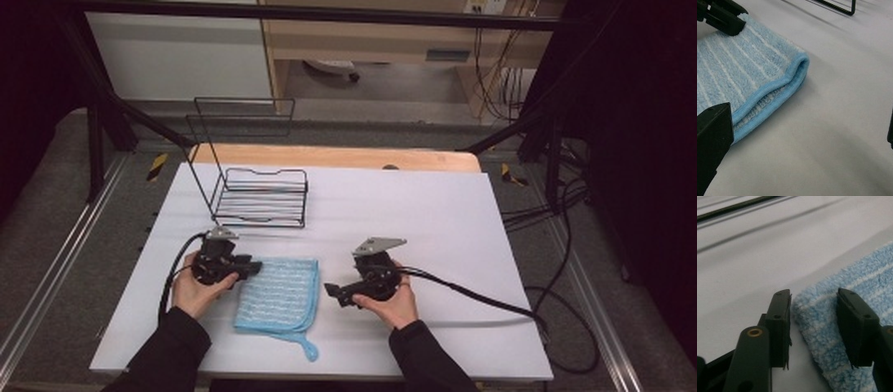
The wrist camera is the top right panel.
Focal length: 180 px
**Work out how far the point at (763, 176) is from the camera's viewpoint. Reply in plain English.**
The point at (763, 176) sits about 13.6 cm away.

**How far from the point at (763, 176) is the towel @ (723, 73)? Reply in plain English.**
Roughly 10.9 cm in a straight line.

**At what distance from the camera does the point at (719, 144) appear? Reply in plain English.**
I'd say 7.8 cm.

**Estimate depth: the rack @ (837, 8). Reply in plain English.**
Looks like 22.9 cm.

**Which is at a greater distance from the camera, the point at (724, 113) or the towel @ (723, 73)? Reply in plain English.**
It's the towel @ (723, 73).

